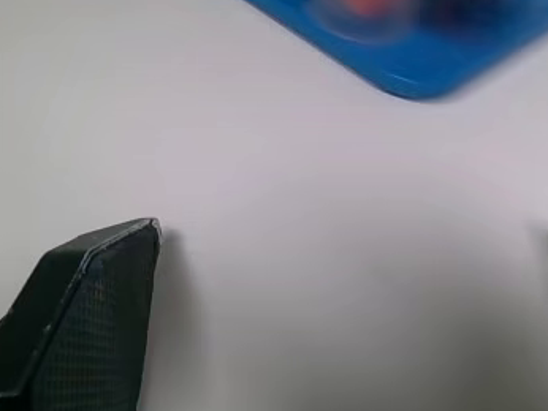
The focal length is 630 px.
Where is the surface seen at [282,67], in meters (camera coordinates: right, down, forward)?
(0.002, -0.033, 0.150)

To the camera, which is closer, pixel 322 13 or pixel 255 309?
pixel 255 309

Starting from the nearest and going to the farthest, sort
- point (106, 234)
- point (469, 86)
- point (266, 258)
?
1. point (106, 234)
2. point (266, 258)
3. point (469, 86)

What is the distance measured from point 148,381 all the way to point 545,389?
6.1 cm

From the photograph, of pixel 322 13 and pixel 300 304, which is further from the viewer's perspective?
pixel 322 13

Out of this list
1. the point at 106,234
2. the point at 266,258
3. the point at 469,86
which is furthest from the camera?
the point at 469,86

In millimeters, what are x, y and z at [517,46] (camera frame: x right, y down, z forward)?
(62, -41, 157)

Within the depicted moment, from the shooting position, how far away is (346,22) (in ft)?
0.495

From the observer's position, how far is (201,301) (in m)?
0.104

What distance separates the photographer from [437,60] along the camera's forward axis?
147 mm

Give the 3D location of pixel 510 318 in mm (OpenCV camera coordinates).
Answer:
(39, 19, 101)

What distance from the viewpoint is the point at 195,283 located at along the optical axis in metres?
0.106

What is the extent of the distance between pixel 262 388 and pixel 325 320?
15 mm

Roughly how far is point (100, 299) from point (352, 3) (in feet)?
0.330

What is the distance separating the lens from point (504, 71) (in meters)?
0.153

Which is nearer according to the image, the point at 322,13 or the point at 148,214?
the point at 148,214

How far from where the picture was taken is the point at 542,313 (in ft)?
0.334

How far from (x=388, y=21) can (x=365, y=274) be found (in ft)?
0.233

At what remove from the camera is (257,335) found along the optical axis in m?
0.100

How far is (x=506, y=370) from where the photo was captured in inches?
3.77

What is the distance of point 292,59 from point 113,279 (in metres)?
0.088

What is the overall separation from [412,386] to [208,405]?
3.1cm

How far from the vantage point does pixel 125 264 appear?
3.32 inches
